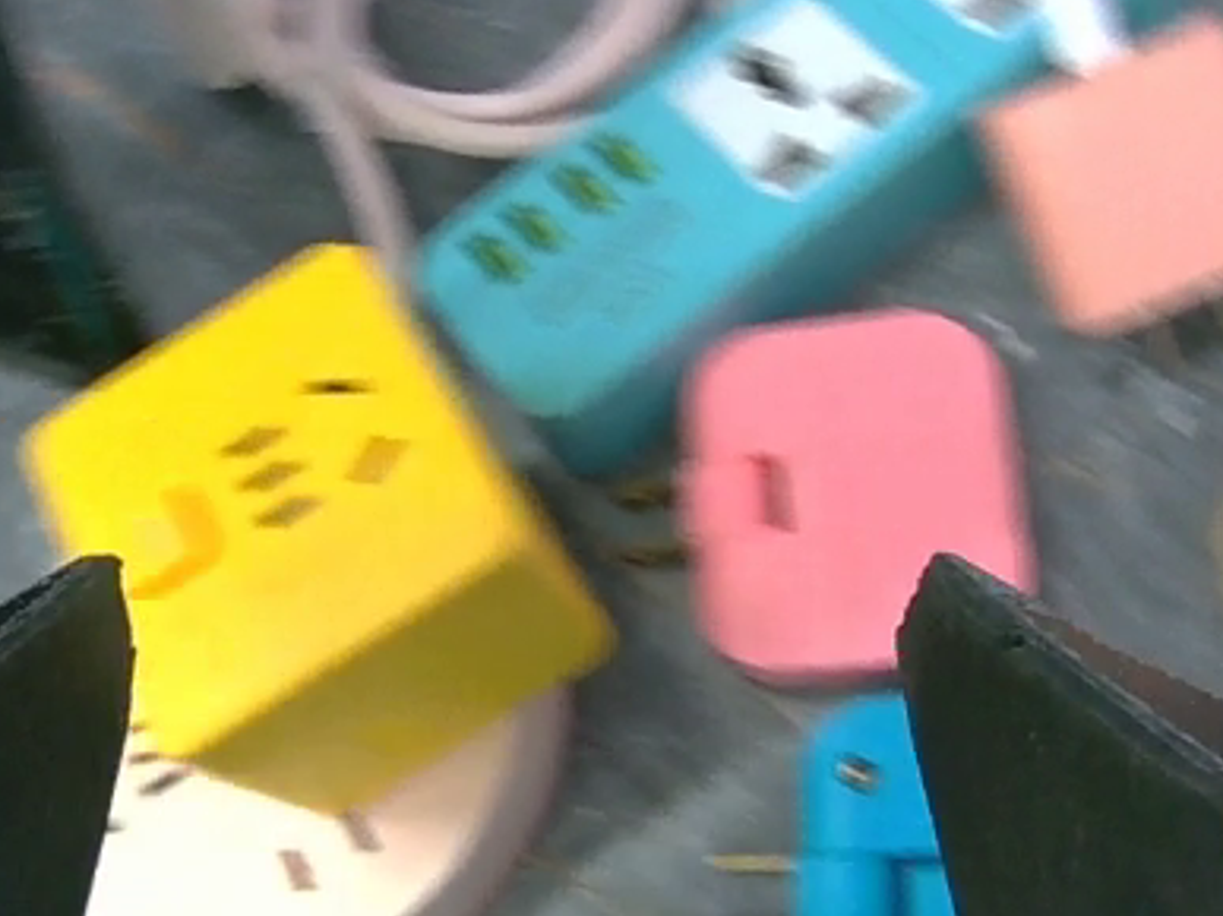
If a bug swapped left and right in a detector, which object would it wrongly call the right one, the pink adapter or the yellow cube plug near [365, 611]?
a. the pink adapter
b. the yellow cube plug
b.
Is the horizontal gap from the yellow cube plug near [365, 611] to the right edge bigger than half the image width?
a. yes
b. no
a.
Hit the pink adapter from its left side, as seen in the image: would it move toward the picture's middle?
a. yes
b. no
b.
